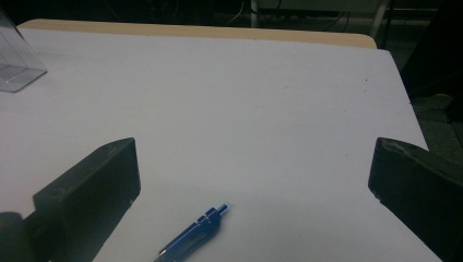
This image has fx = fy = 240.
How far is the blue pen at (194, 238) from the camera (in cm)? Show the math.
True span ≈ 1.5 cm
Opposite edges: (187, 229), (200, 245)
Apparent span = sqrt((200 - 187)^2 + (245 - 229)^2) = 21 px
Depth = focal length * true span / apparent span = 240 * 1.5 / 21 = 17.1 cm
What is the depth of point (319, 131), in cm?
24.4
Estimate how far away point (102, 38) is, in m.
0.44
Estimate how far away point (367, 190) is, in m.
0.20
